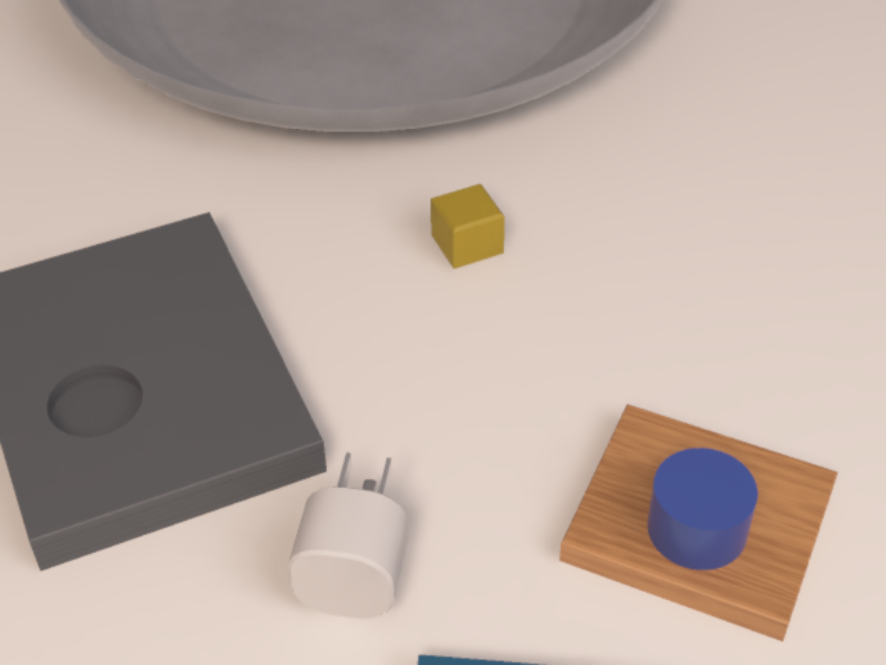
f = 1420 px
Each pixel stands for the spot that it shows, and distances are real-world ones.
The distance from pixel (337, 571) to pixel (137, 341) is 0.124 m.
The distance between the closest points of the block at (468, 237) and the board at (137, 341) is 0.076 m.
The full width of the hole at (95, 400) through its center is 0.031 m.
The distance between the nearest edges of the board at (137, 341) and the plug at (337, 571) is 0.015 m.
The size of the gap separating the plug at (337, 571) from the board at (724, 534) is 0.046 m.
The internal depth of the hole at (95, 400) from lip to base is 0.006 m.
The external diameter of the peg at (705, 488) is 0.031 m.
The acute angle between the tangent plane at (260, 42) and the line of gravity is 90 deg.
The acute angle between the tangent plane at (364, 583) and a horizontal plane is 90 deg.
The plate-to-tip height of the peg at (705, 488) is 0.020 m.
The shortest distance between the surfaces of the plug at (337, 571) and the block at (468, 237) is 0.109 m.
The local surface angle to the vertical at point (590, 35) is 67 deg.
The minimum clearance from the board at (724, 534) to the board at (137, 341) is 0.082 m.
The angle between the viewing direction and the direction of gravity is 44 deg.
